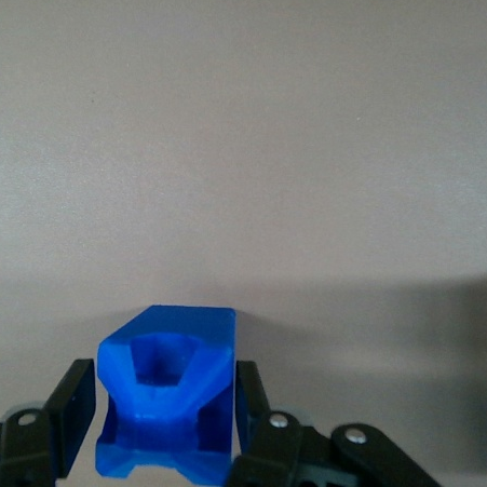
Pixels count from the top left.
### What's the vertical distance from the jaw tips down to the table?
roughly 5.9 centimetres

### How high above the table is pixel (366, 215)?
roughly 0.0 centimetres

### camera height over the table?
roughly 21.5 centimetres

